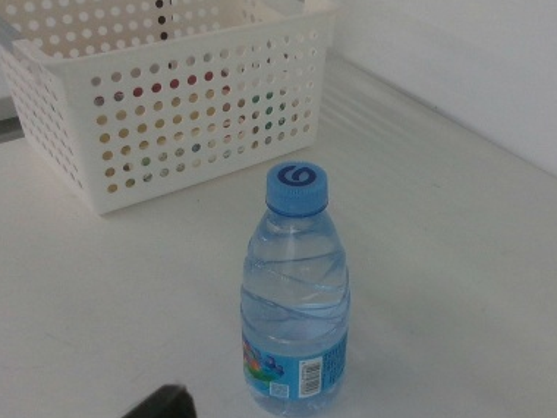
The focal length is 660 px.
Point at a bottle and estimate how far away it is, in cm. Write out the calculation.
Position in the image: (293, 289)
Edge pixels: (242, 289), (348, 289)
Size in pixels = 348 - 242 = 106 px
Real size: about 5.8 cm
Distance = focal length * real size / size in pixels = 660 * 5.8 / 106 = 36.1 cm
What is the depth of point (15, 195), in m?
0.58
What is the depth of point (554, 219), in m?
0.61
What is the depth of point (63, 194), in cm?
58.7
